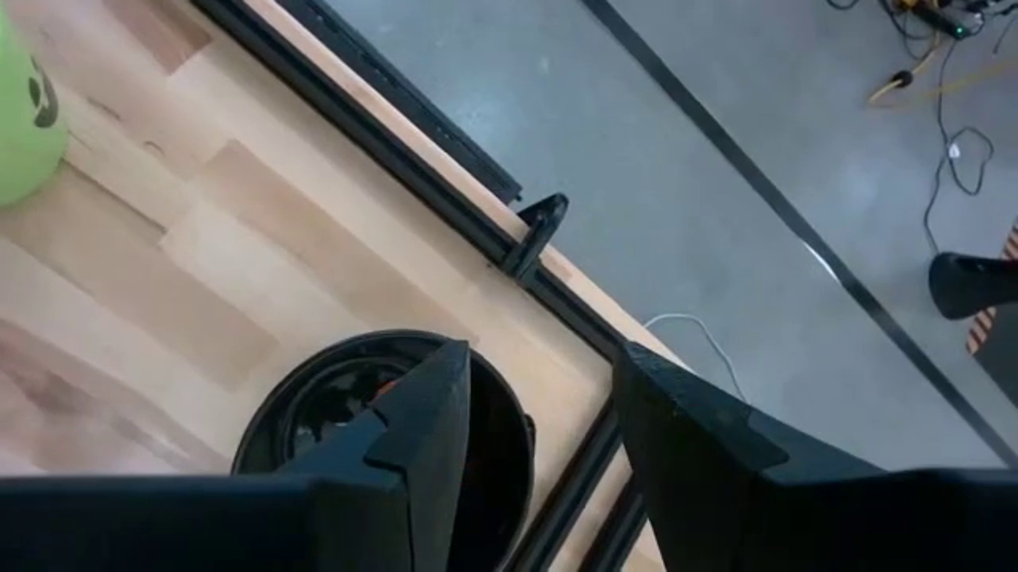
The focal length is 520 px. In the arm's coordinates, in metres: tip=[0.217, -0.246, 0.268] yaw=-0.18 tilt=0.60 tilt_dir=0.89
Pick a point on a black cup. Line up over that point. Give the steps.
Black cup: pixel (497, 452)
Spot straight below the gripper: (399, 366)
Offset right in the image ~ 0.048 m
Offset up in the image ~ -0.048 m
Image right, in the arm's axes = (cos(yaw), sin(yaw)) = (cos(-0.18), sin(-0.18)) = (0.984, -0.179)
Image up, in the arm's axes = (-sin(yaw), cos(yaw)) = (0.179, 0.984)
Move = offset right * image right + offset up * image up = 0.048 * (0.984, -0.179) + (-0.048) * (0.179, 0.984) = (0.039, -0.056) m
Goal = tip + move = (0.217, -0.246) + (0.039, -0.056) = (0.256, -0.302) m
Distance to move = sqrt(0.039**2 + (-0.056)**2) = 0.068 m
Lined up before the move (within 0.02 m)? 0.068 >= 0.02, so no
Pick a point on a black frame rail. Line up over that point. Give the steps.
Black frame rail: pixel (398, 159)
Spot straight below the gripper: (399, 366)
Offset right in the image ~ -0.009 m
Offset up in the image ~ 0.148 m
Image right, in the arm's axes = (cos(yaw), sin(yaw)) = (cos(-0.18), sin(-0.18)) = (0.984, -0.179)
Image up, in the arm's axes = (-sin(yaw), cos(yaw)) = (0.179, 0.984)
Move = offset right * image right + offset up * image up = -0.009 * (0.984, -0.179) + 0.148 * (0.179, 0.984) = (0.018, 0.147) m
Goal = tip + move = (0.217, -0.246) + (0.018, 0.147) = (0.235, -0.099) m
Distance to move = sqrt(0.018**2 + 0.147**2) = 0.148 m
Lined up before the move (within 0.02 m)? 0.148 >= 0.02, so no
